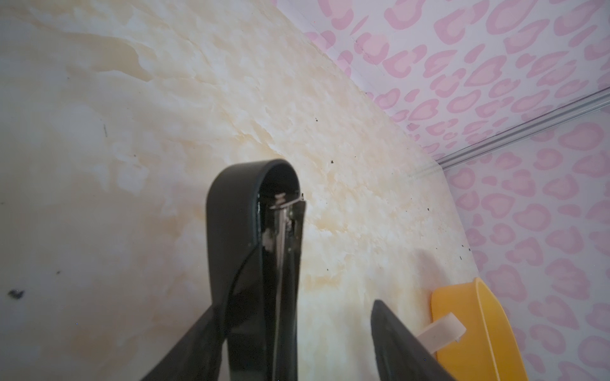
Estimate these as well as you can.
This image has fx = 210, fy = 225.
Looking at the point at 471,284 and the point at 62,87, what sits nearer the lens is the point at 62,87.
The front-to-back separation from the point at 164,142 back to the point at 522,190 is 47.8 centimetres.
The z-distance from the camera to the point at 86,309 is 9.5 centimetres.
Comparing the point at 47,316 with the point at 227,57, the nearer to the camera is the point at 47,316.
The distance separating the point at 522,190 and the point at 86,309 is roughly 91.8 centimetres.
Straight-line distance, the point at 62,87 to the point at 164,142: 5.2 centimetres.
